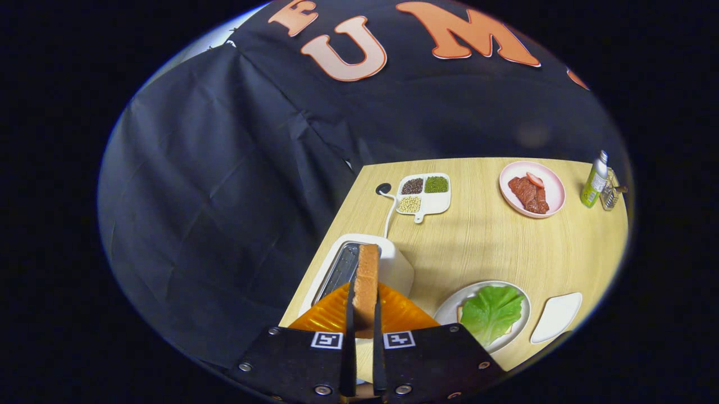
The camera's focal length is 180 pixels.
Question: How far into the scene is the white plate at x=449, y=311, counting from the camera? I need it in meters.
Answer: The camera is 0.276 m from the white plate at x=449, y=311.

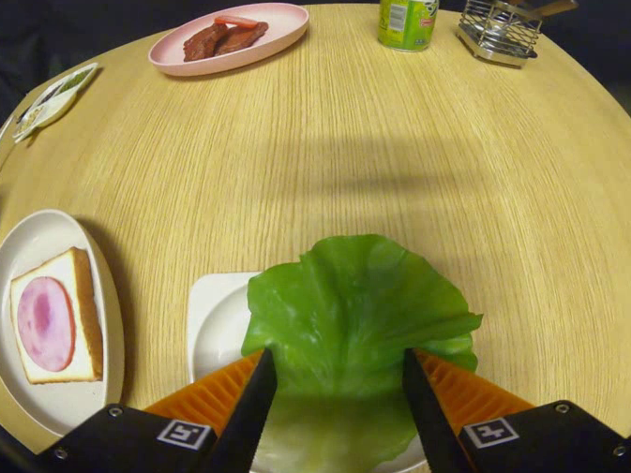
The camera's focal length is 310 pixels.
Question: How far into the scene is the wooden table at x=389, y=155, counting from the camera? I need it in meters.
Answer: The camera is 0.204 m from the wooden table at x=389, y=155.

